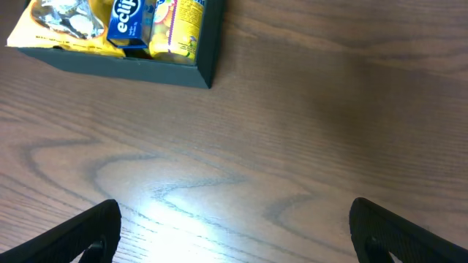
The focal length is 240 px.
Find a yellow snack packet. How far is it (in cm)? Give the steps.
Position in the image: (179, 13)
Endpoints: (153, 24), (199, 32)
Size in pixels = sqrt((199 - 153)^2 + (32 - 24)^2) = 47 px
Real size: about 4.6 cm
Distance = focal length * real size / size in pixels = 240 * 4.6 / 47 = 23.5 cm
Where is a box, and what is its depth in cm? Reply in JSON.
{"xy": [150, 70], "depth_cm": 25.9}
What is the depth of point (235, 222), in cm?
28.2
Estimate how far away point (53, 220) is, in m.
0.30
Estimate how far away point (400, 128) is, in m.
0.28
